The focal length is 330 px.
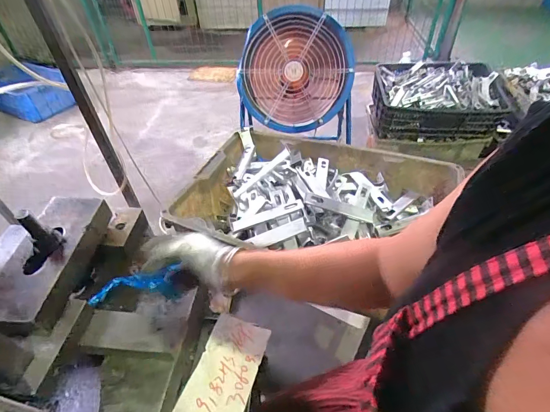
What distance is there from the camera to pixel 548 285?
0.494 ft

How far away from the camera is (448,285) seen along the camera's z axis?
20.2 cm

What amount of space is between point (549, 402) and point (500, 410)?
0.82 inches

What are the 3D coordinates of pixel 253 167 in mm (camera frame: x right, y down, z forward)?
(-56, -102, 856)

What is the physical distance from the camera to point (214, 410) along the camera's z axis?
0.479 meters

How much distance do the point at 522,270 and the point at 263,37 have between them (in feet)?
4.147

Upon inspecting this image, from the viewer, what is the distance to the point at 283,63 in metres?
1.268

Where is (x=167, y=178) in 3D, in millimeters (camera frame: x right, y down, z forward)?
(-645, -167, 1955)

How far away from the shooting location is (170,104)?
8.631ft

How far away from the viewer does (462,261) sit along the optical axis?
0.679ft

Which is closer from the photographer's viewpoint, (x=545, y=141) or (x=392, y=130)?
(x=545, y=141)

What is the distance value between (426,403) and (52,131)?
105.86 inches

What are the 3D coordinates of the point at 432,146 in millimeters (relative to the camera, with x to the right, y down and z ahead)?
(809, -305, 1673)

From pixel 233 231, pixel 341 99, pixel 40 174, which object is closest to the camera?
pixel 233 231

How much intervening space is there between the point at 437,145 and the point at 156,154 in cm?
164.3

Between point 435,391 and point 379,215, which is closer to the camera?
point 435,391

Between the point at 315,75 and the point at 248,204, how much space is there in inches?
31.36

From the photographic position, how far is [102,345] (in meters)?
0.422

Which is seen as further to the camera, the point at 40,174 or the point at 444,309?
the point at 40,174

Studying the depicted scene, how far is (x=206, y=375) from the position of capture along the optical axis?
0.513 meters

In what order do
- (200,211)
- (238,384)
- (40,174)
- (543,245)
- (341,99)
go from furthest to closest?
(40,174)
(341,99)
(200,211)
(238,384)
(543,245)

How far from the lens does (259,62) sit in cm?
127.0

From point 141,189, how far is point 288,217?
1.280m
